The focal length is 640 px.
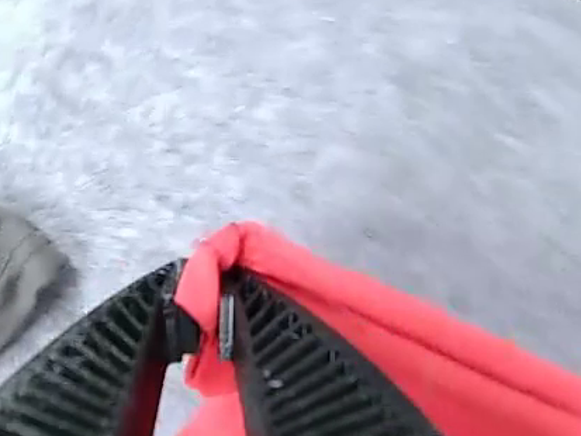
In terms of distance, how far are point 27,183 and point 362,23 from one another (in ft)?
0.514

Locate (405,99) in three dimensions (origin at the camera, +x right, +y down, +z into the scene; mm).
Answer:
(49, -51, 276)

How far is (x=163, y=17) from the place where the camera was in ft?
0.867

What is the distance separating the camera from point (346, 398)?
92mm

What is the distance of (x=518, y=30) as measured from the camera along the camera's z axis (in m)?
0.291

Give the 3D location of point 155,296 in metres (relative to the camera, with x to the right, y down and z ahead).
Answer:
(-0.025, 0.014, 0.116)

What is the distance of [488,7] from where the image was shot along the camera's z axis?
0.952 feet

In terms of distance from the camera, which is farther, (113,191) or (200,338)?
(113,191)

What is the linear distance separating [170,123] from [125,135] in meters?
0.019

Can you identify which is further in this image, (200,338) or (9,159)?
(9,159)

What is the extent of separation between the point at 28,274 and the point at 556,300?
20.5cm

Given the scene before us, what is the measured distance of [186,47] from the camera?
10.39 inches

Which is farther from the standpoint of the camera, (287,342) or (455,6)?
(455,6)

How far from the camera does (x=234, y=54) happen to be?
267 millimetres

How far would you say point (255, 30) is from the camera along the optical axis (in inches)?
10.63

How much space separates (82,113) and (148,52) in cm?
3.8

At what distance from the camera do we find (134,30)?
0.261 meters
